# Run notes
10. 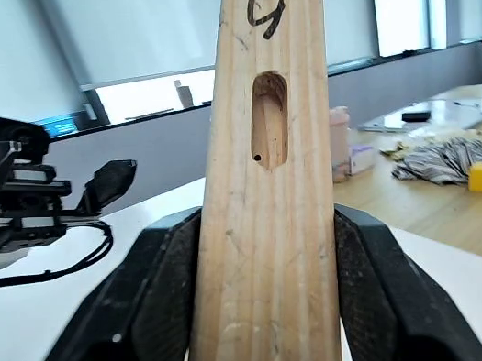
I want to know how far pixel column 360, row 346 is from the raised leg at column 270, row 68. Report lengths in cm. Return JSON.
{"value_cm": 8.8}
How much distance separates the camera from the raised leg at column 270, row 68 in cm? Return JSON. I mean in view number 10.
{"value_cm": 9.8}
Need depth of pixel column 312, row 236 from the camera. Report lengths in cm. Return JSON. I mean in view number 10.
{"value_cm": 7.7}
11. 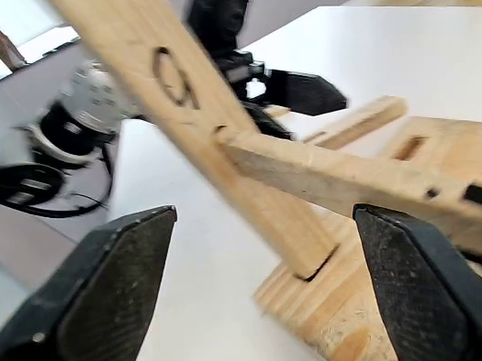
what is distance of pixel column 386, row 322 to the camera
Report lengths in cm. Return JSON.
{"value_cm": 7.4}
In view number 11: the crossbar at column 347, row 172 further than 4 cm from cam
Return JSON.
{"value": true}
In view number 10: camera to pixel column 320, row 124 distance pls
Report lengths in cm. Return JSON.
{"value_cm": 9.2}
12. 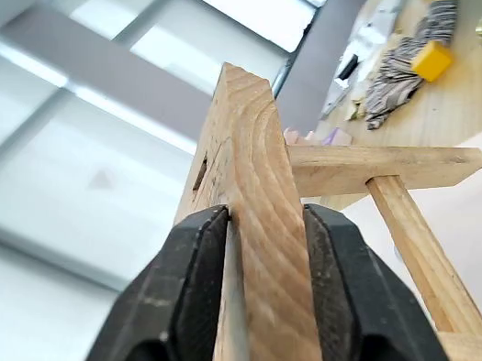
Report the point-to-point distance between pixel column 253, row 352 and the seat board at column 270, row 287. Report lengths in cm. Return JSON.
{"value_cm": 1.8}
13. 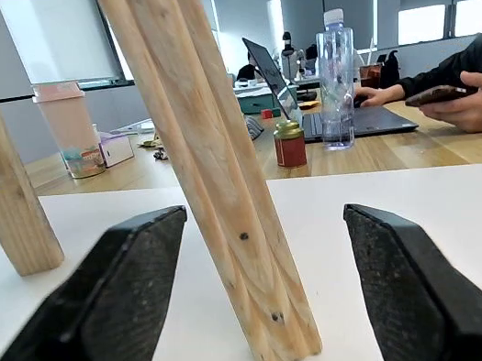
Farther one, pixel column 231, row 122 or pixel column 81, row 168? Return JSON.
{"value": "pixel column 81, row 168"}
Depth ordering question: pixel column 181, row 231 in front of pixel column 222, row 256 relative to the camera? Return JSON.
{"value": true}
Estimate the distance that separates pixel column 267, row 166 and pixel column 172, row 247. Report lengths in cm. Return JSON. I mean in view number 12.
{"value_cm": 5.8}
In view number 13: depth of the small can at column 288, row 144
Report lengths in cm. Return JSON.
{"value_cm": 47.4}
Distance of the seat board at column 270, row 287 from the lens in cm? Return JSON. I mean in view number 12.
{"value_cm": 8.1}
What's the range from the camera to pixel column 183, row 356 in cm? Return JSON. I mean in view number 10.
{"value_cm": 6.8}
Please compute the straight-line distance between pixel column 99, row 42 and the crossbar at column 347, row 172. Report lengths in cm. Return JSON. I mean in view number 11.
{"value_cm": 11.9}
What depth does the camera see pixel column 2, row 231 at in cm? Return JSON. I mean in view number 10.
{"value_cm": 24.8}
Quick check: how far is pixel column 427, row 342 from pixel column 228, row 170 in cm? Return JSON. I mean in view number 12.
{"value_cm": 8.5}
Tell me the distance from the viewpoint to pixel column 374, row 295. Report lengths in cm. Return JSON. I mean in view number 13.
{"value_cm": 7.5}
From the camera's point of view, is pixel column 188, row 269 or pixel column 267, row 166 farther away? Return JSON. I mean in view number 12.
{"value": "pixel column 267, row 166"}
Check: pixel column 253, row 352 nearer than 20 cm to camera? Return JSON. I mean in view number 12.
{"value": true}
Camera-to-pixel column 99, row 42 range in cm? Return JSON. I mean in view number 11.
{"value_cm": 13.1}
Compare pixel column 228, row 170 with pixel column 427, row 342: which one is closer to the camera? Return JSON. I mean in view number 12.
{"value": "pixel column 427, row 342"}
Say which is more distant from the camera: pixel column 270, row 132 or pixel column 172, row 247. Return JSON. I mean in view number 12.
{"value": "pixel column 270, row 132"}
